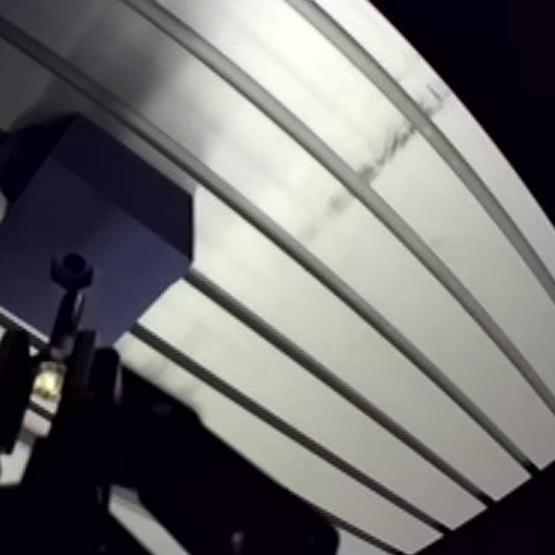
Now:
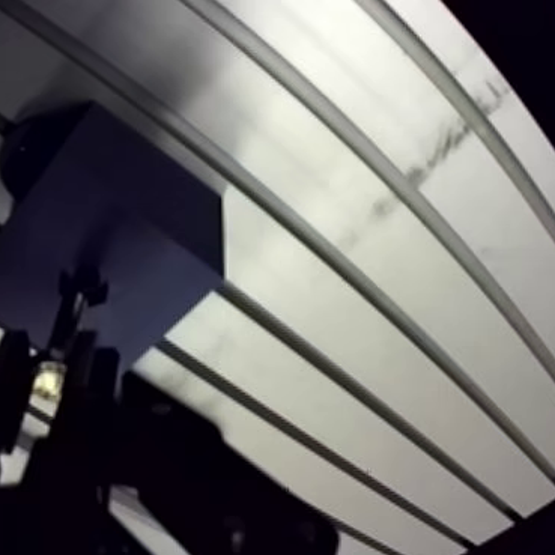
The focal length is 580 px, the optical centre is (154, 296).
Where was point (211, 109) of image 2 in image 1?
[182, 118]
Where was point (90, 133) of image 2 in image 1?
[76, 139]
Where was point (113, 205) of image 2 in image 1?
[96, 199]
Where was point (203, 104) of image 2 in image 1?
[175, 115]
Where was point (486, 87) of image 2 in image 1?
[428, 92]
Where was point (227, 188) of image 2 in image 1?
[197, 188]
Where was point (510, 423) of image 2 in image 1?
[474, 406]
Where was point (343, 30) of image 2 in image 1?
[296, 46]
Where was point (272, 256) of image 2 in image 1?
[240, 249]
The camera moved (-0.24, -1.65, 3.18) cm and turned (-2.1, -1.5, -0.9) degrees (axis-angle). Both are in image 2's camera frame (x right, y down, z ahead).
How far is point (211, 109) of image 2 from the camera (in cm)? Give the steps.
Match in image 1: (182, 118)
Lens distortion: too large to triangulate
Depth by eye ≈ 24.1 cm
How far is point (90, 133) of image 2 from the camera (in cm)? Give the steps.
Match in image 1: (76, 139)
Lens distortion: too large to triangulate
Depth by eye ≈ 21.6 cm
